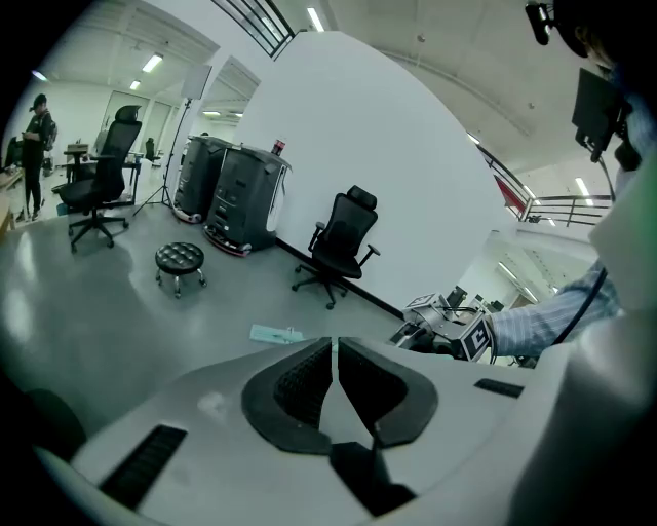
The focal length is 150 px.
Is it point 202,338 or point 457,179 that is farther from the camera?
point 457,179

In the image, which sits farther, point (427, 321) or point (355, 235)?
point (355, 235)

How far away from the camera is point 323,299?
5.171 feet

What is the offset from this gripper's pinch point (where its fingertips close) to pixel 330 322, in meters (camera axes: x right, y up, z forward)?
(-0.016, -0.479, 1.213)

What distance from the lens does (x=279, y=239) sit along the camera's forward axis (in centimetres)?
204.0

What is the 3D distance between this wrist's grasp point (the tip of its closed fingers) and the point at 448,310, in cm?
27.6

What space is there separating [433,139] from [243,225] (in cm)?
223.2

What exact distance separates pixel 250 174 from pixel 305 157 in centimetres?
77.8

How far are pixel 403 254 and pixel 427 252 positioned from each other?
0.286m

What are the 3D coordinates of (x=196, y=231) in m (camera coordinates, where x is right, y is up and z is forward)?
(-1.530, 0.348, 1.426)

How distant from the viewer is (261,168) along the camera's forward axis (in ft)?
3.936

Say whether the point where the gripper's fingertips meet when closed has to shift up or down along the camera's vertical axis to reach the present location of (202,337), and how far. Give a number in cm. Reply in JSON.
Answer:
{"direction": "down", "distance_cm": 37.0}

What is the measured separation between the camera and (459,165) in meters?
1.279

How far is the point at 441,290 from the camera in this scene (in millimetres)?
1709

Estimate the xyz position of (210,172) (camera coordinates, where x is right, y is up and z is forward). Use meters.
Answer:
(-1.413, 1.064, 1.405)

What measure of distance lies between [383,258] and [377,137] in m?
1.402

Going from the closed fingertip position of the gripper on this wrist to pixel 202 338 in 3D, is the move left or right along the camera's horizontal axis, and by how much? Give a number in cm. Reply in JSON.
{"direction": "left", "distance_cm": 72.3}

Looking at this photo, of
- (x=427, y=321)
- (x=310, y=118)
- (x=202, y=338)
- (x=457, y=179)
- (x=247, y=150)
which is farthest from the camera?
(x=310, y=118)

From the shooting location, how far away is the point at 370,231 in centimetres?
173.9

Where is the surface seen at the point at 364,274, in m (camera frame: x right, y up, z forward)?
(0.423, -0.158, 1.895)

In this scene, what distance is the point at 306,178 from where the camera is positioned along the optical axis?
172.5 centimetres

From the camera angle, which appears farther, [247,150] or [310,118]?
[310,118]

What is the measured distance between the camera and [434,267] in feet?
5.460

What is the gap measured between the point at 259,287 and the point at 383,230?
1420 mm

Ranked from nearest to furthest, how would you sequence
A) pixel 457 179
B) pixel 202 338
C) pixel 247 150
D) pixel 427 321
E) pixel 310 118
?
1. pixel 427 321
2. pixel 202 338
3. pixel 247 150
4. pixel 457 179
5. pixel 310 118

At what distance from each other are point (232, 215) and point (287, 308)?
1028mm

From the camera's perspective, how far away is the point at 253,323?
3.104 feet
